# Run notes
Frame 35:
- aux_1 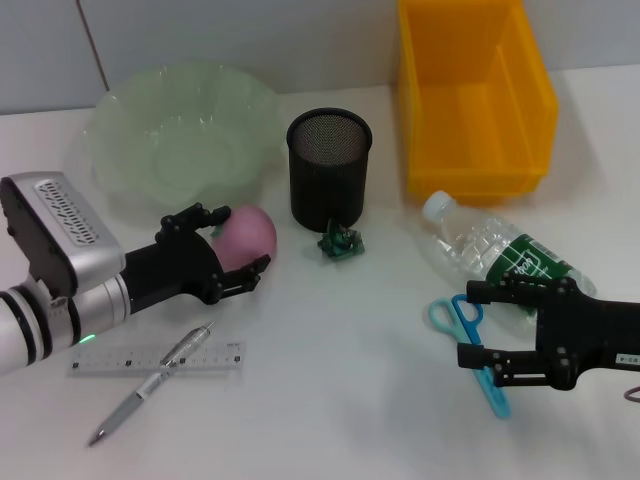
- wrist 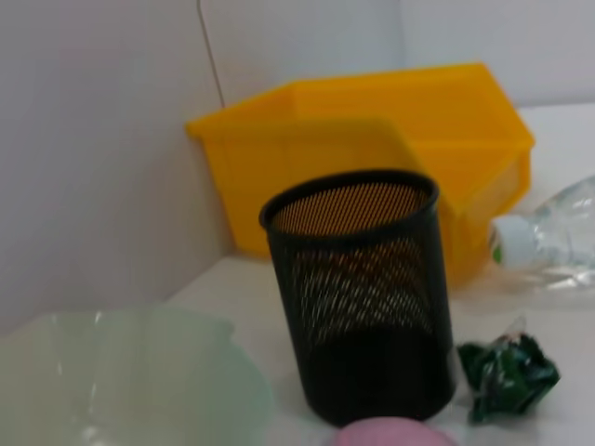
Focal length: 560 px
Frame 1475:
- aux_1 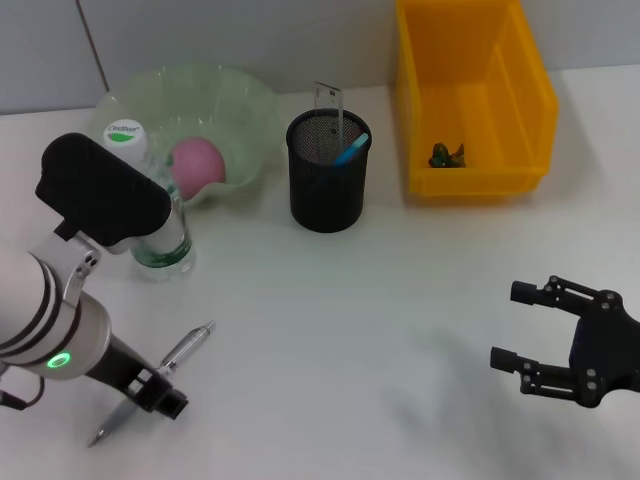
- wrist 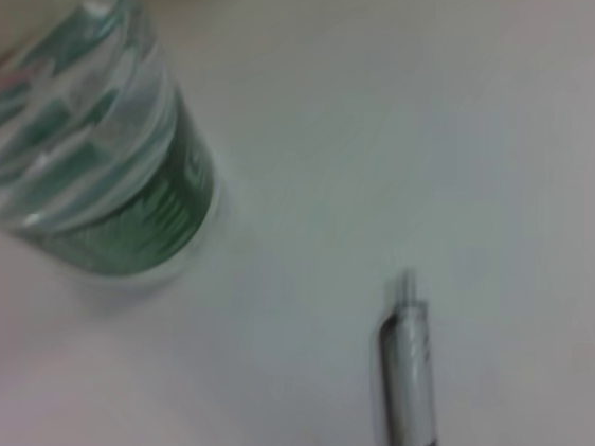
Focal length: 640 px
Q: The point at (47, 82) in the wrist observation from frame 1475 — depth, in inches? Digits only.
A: 4.6
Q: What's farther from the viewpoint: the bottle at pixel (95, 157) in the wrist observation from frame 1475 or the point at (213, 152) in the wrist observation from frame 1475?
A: point at (213, 152) in the wrist observation from frame 1475
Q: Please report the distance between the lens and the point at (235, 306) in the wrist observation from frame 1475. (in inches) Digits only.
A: 8.7
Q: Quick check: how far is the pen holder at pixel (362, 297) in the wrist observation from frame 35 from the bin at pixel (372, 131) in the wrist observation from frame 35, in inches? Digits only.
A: 4.9
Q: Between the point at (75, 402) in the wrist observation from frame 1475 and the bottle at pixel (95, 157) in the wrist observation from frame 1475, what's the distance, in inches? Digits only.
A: 4.5
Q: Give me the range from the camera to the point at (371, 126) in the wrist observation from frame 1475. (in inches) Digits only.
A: 9.3
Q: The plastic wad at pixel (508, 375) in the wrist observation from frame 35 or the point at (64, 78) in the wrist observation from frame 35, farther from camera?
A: point at (64, 78) in the wrist observation from frame 35
